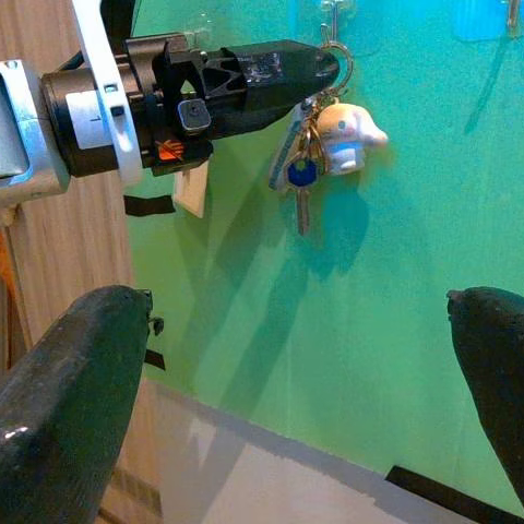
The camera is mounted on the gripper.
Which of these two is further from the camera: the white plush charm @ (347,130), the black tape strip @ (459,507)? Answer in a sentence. As for the white plush charm @ (347,130) and the black tape strip @ (459,507), the farther away is the black tape strip.
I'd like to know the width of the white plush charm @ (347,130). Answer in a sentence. Width-wise, the white plush charm @ (347,130) comes in at 3.2 cm.
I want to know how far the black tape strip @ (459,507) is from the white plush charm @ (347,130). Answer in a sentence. The distance separating the black tape strip @ (459,507) and the white plush charm @ (347,130) is roughly 25.1 cm.
